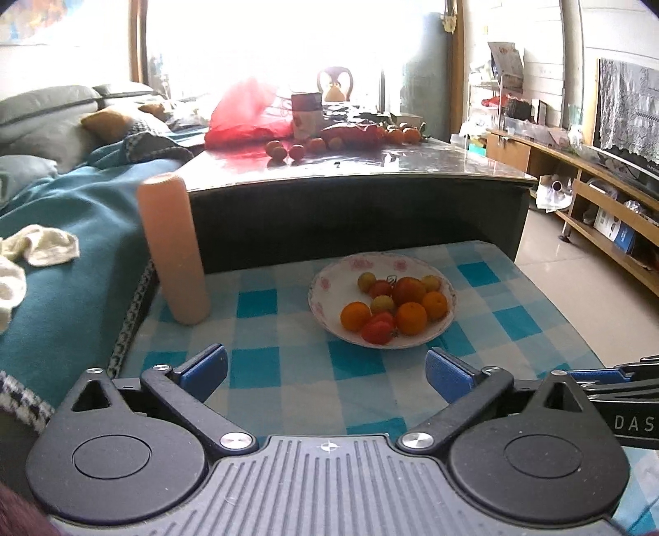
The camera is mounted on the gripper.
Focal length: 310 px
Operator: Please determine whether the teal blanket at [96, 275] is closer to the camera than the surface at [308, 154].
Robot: yes
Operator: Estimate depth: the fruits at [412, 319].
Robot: roughly 330 mm
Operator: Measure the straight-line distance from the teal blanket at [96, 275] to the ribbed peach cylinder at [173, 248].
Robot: roughly 97 mm
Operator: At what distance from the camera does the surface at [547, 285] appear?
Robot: roughly 906 mm
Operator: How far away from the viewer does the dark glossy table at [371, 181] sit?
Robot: roughly 408 mm
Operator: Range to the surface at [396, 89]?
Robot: roughly 2467 mm
